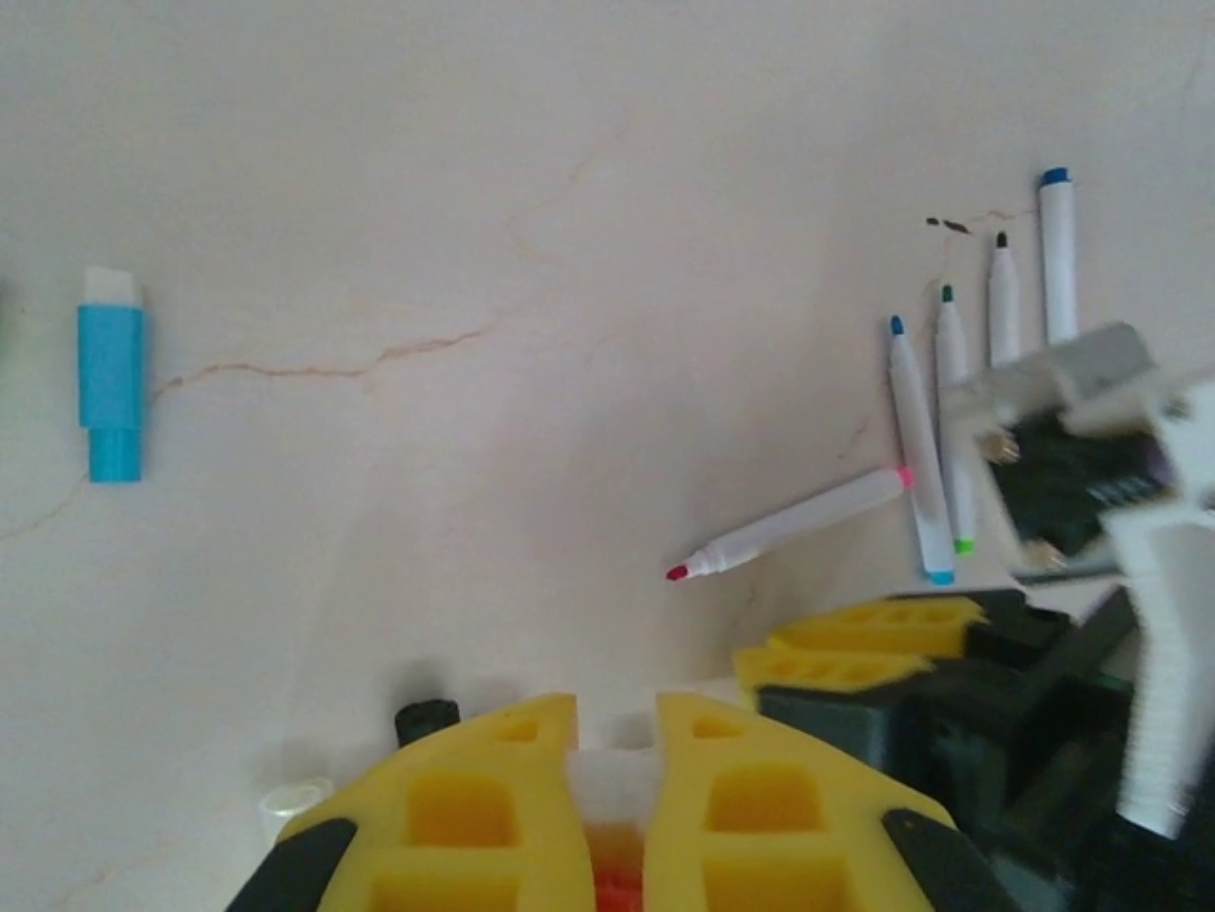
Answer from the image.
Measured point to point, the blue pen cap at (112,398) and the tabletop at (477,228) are 0.088 metres apart.
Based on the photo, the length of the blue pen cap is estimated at 0.044 metres.
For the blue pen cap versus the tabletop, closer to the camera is the blue pen cap.
